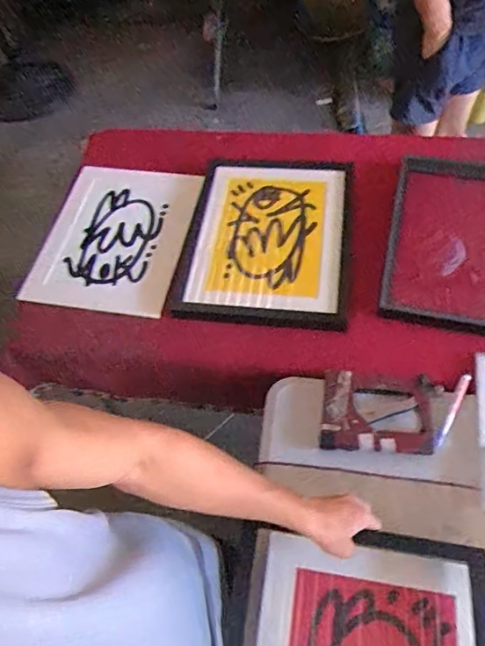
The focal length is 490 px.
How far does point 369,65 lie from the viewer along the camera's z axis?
8.030 feet

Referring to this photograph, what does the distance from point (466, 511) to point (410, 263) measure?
2.129 feet

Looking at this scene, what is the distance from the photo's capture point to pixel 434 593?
2.101 feet

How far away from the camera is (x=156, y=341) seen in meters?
0.910

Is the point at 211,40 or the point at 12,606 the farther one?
the point at 211,40

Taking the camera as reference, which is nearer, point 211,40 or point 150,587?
point 150,587

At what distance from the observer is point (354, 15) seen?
214.0 cm

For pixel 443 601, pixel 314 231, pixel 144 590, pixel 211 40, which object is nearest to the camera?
pixel 144 590

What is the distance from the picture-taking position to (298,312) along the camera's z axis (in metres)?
0.854

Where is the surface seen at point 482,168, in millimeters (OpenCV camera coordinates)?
(496, -320, 1019)

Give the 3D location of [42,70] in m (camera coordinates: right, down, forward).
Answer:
(-0.456, -0.576, 1.127)

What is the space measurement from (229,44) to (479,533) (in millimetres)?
2328

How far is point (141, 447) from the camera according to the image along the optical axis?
439 millimetres

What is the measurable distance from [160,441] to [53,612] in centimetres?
20.6

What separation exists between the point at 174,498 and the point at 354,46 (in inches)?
97.10

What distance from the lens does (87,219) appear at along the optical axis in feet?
3.426

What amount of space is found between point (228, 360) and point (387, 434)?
30.2 cm

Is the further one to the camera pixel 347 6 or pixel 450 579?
pixel 347 6

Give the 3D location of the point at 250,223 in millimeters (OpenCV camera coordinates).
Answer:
(17, -198, 982)

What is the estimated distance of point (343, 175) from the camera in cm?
104.0

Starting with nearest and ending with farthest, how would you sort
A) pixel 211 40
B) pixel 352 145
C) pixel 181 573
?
pixel 181 573 < pixel 352 145 < pixel 211 40

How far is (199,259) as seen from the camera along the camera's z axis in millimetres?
915

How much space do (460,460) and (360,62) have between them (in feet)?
7.447
